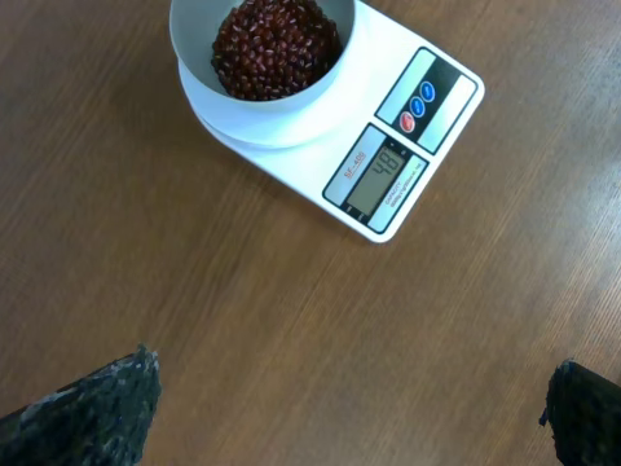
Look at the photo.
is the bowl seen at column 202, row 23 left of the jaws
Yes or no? yes
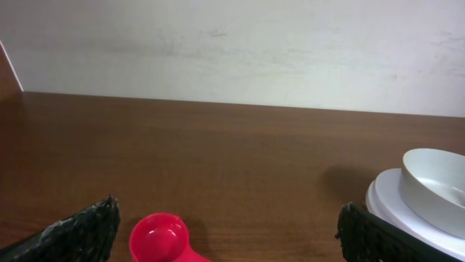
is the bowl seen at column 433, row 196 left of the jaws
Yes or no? no
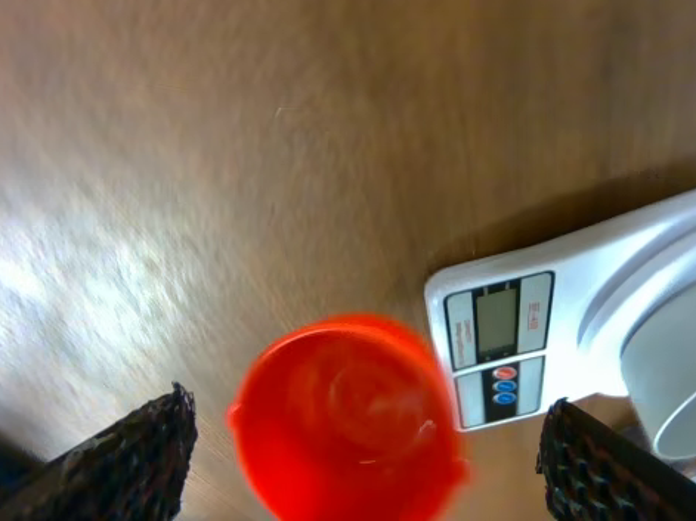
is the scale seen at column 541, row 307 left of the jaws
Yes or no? no
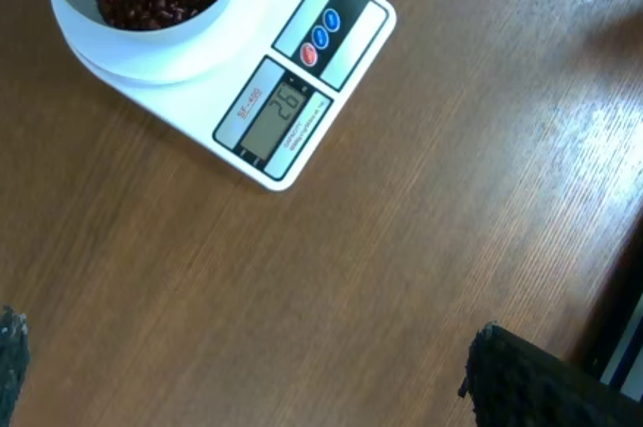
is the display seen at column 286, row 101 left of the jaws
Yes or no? no
